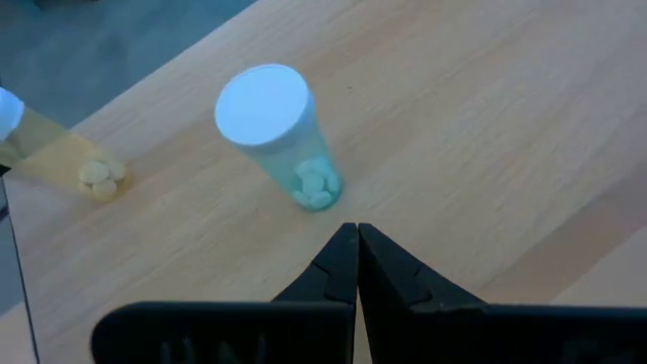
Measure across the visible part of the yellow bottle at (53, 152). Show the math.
Physical size ≈ 2.2 cm
Opposite edges: (38, 178), (67, 131)
Size in the image = √((67 − 38)² + (178 − 131)²) = 55 px
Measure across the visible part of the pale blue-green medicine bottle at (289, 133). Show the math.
Physical size ≈ 2.2 cm
Opposite edges: (261, 165), (314, 106)
Size in the image = √((314 − 261)² + (165 − 106)²) = 79 px
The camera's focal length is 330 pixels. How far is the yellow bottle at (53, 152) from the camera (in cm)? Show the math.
Distance from the camera = focal length × physical size / size in the image = 330 × 2.2 / 55 = 13.2 cm
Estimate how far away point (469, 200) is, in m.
0.12
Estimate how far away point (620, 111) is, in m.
0.12
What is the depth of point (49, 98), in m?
1.69
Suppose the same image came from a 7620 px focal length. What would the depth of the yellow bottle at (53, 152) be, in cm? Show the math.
Distance from the camera = focal length × physical size / size in the image = 7620 × 2.2 / 55 = 304.8 cm
